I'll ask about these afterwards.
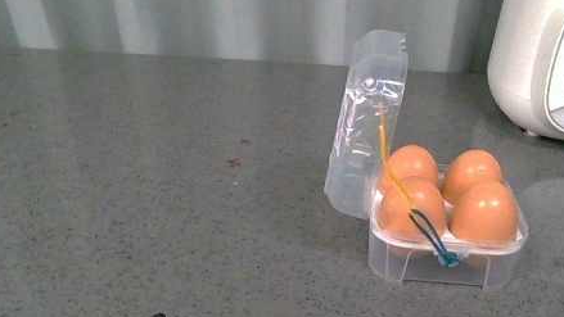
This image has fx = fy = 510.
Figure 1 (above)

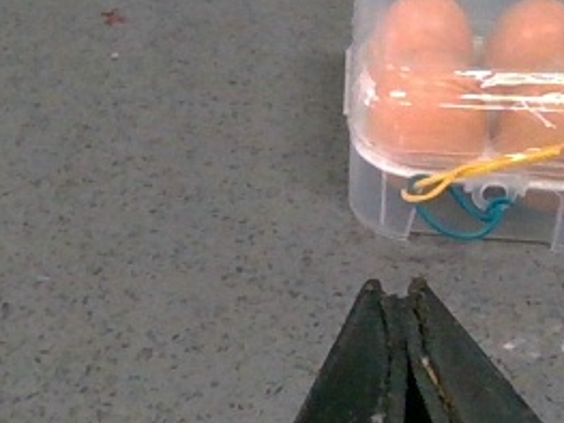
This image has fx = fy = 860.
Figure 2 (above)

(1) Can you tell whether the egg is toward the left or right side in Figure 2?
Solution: right
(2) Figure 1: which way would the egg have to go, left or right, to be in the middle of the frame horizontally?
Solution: left
